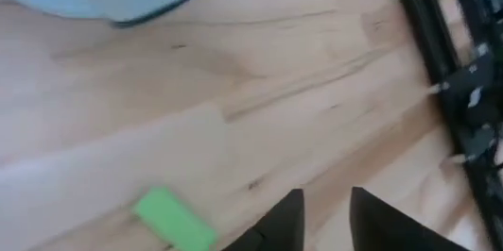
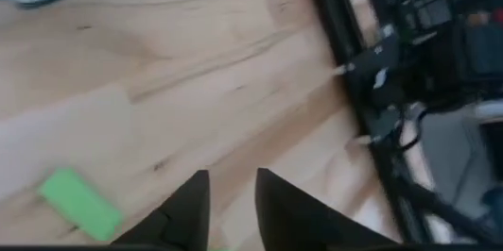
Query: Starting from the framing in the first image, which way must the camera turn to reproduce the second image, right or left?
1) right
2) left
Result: 1
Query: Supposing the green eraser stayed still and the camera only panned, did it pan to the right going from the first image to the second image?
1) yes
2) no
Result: 1
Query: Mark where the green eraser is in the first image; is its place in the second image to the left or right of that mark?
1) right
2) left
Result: 2
